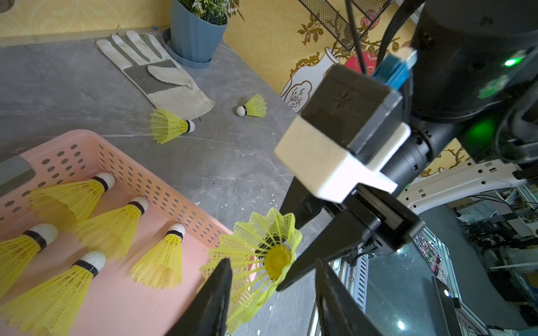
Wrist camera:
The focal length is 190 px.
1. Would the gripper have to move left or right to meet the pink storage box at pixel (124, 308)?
It's left for the pink storage box at pixel (124, 308).
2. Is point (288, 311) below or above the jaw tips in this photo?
In the photo, point (288, 311) is below the jaw tips.
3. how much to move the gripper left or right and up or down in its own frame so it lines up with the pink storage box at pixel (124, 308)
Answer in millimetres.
The alignment correction needed for the pink storage box at pixel (124, 308) in the gripper frame is 187 mm left and 176 mm down.
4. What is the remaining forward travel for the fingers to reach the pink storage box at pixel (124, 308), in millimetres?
73 mm.
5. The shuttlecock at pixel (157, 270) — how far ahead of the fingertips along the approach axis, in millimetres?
Around 108 mm forward.
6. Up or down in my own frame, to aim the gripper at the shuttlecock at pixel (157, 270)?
For pointing at the shuttlecock at pixel (157, 270), the required vertical shift in the tool frame is down.
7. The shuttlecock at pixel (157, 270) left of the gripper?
yep
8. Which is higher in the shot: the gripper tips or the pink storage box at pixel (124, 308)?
The gripper tips are higher in the shot.
